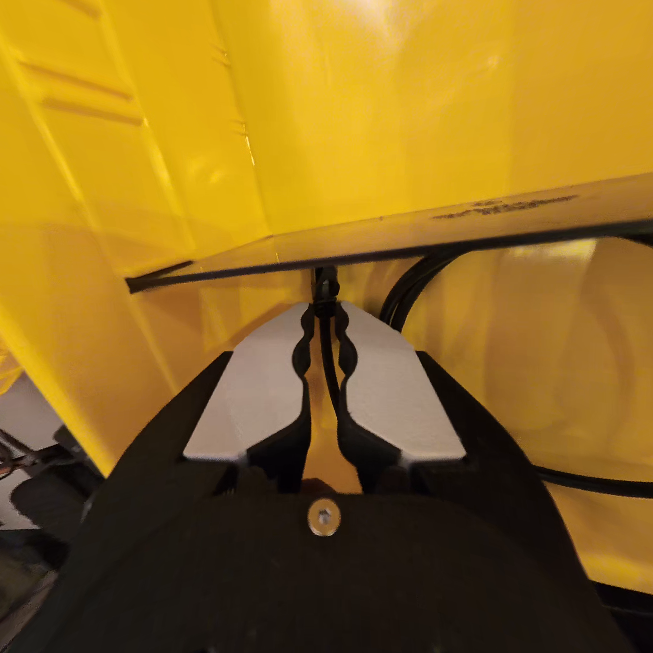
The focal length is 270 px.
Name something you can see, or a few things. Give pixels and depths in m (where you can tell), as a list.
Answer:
- black ethernet cord (328, 356)
- yellow bin (353, 123): 0.109 m
- dark-edged divider (424, 247): 0.052 m

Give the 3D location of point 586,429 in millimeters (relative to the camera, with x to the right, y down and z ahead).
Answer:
(130, 52, 137)

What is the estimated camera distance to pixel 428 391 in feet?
0.257

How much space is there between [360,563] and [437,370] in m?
0.057

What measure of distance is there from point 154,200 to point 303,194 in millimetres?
63

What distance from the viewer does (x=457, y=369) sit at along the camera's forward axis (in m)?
0.143

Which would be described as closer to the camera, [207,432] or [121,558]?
[121,558]

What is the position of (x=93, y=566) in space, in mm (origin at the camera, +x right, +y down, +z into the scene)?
(-39, 41, 46)

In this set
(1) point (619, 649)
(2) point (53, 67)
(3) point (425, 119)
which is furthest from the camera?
(3) point (425, 119)

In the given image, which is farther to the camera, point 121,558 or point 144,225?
point 144,225

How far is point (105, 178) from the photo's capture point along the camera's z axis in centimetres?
7.2

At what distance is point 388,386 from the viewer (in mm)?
80

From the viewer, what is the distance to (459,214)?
87 mm

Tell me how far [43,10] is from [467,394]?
13.7 centimetres

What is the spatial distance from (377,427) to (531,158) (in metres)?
0.109

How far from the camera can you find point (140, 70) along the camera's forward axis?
0.080 meters

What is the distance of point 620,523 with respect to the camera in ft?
0.396

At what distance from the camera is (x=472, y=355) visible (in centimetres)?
13.7
